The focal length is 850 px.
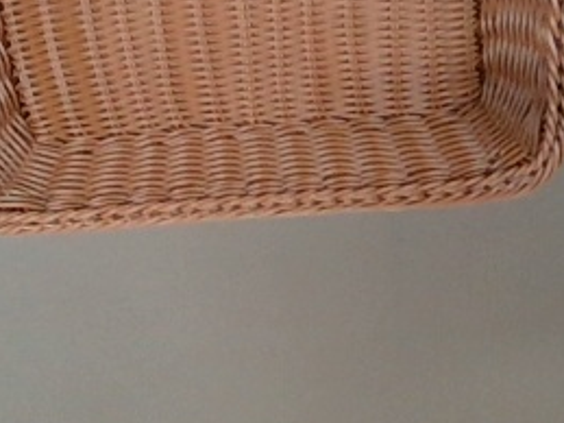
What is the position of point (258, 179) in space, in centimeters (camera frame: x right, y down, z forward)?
(-1.3, -1.8, 47.6)

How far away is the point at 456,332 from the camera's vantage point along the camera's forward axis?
56.7cm

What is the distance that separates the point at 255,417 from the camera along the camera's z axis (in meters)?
0.591

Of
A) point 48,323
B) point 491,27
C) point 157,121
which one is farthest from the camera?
point 48,323

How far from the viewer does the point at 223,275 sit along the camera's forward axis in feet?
1.801

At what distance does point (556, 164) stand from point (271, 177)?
0.157 metres

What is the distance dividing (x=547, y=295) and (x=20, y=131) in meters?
0.349

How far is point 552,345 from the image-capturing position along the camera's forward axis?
0.571m

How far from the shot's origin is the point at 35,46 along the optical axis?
0.486 m

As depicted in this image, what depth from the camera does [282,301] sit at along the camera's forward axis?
1.827 feet

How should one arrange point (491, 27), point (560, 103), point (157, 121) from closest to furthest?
point (560, 103)
point (491, 27)
point (157, 121)

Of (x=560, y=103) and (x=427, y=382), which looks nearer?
(x=560, y=103)

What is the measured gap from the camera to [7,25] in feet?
1.578

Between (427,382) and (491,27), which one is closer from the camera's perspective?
(491,27)

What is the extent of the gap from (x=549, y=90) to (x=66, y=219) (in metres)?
0.270

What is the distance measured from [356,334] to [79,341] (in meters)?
0.183

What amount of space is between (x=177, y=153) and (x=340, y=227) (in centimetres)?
11.5

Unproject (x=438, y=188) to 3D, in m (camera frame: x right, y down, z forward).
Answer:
(0.086, -0.013, 0.461)

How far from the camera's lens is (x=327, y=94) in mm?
498

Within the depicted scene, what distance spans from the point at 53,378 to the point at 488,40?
35.8cm

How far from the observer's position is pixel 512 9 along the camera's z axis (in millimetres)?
453

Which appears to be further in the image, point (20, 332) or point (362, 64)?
point (20, 332)

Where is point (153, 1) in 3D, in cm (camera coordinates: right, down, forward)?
(-7.2, -11.9, 47.5)
